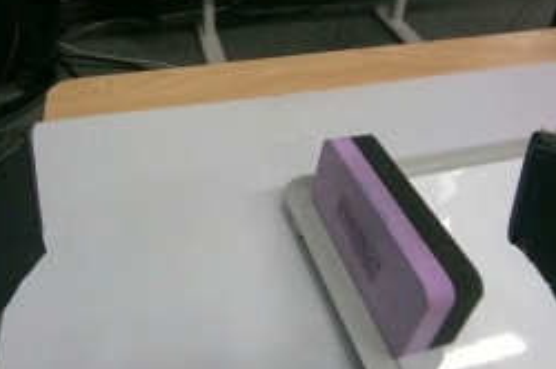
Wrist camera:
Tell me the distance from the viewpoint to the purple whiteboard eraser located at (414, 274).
0.198 metres.
